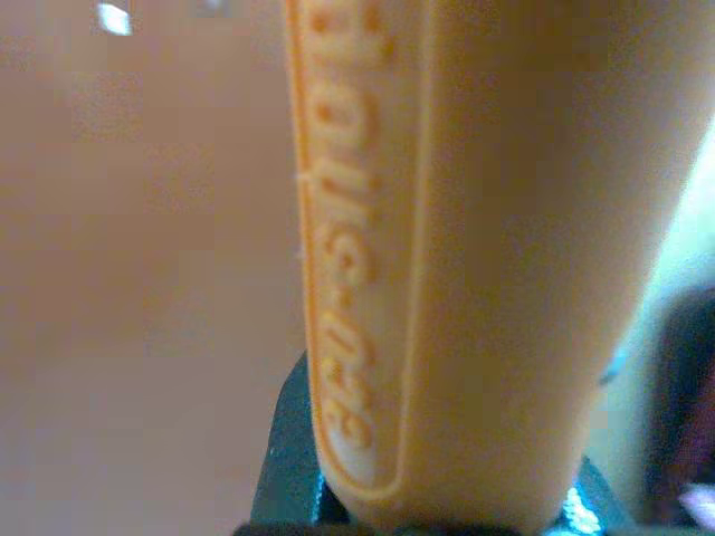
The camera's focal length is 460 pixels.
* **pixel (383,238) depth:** 54 mm.
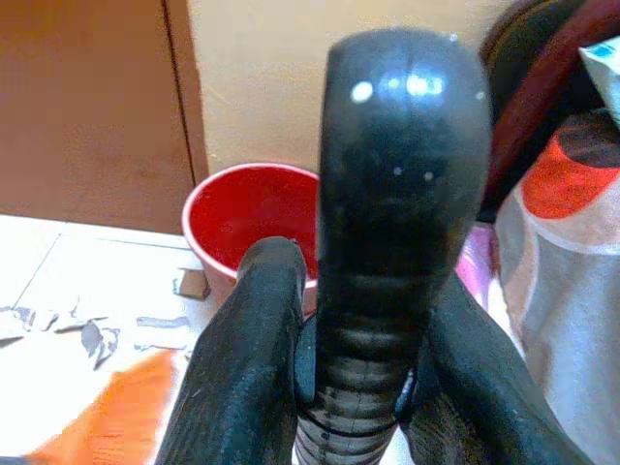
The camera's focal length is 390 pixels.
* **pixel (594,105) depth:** 434 mm.
